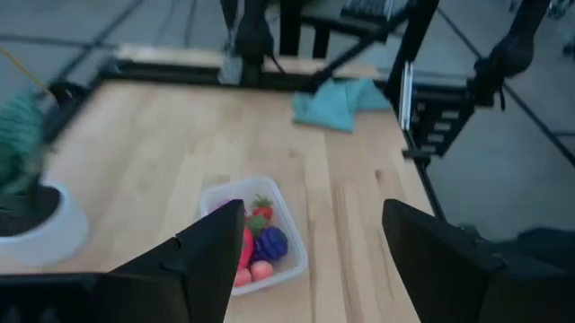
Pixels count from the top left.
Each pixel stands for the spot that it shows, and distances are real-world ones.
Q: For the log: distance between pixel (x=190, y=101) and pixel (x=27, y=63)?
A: It comes to 2105 mm.
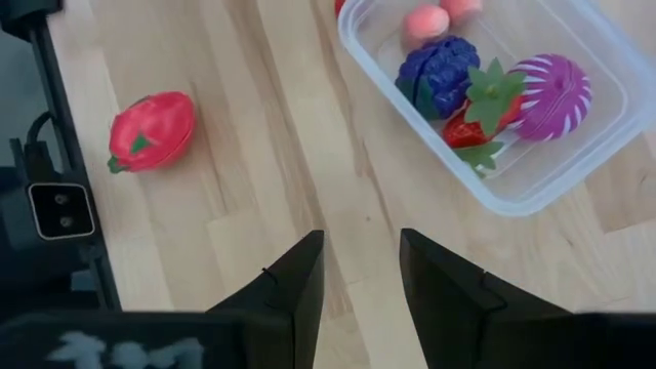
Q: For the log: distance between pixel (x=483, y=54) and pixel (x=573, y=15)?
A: It comes to 59 mm.
